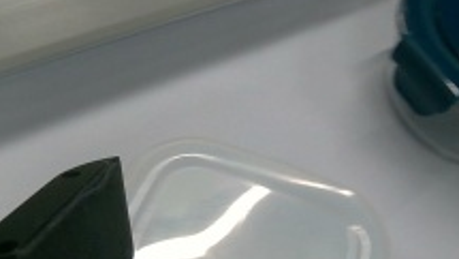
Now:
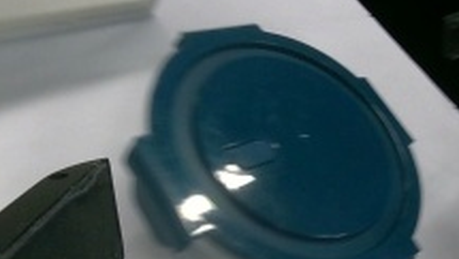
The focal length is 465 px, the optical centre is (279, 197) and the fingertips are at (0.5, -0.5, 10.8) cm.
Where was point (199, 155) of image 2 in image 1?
[447, 45]
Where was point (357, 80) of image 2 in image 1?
out of view
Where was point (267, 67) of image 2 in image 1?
out of view
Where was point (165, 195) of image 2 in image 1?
[431, 71]
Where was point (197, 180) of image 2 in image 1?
[450, 61]
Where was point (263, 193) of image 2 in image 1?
out of view
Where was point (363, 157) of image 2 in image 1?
out of view
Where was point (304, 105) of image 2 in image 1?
out of view
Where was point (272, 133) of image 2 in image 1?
out of view
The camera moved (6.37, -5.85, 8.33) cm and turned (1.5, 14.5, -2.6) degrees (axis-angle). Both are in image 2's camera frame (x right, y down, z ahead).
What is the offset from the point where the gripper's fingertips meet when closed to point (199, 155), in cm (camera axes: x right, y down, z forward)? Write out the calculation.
Same point in image 1: (447, 45)
Lens distortion: small
With the camera's turn undone = (447, 45) rotated by (-1.5, -14.5, 2.6) degrees = (328, 71)
Disparity in x = 328 - 199 = 129 px
Pixels from centre = 328 - 279 = 49 px
Depth = (focal length · move right - pixels from centre · move ahead) / disparity = (465 · 6.37 - 49 · 8.33) / 129 = (2962.05 - 408.17) / 129 = 2553.88 / 129 = 19.8 cm
Right of the camera = (x - centre x) · depth / focal length = (199 - 279) · 19.8 / 465 = -3.4 cm
Down from the camera = (y - centre y) · depth / focal length = (155 - 197) · 19.8 / 465 = -1.8 cm
Offset = (right, down, depth) - fingertips = (-3.4, -1.8, 19.8) - (0.5, -0.5, 10.8) = (-3.9, -1.3, 9.0) cm
Would closing now pinch that exact spot? no
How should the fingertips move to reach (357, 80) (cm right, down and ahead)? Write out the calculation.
Same point in image 1: out of view, so can't triangulate
Estimated depth ≈ 27.3 cm
Right of the camera = (x - centre x) · depth / focal length = (357 - 279) · 27.3 / 465 = 4.6 cm
Down from the camera = (y - centre y) · depth / focal length = (80 - 197) · 27.3 / 465 = -6.9 cm
Offset = (right, down, depth) - fingertips = (4.6, -6.9, 27.3) - (0.5, -0.5, 10.8) = (4.1, -6.4, 16.5) cm
Would closing now pinch that exact spot? no
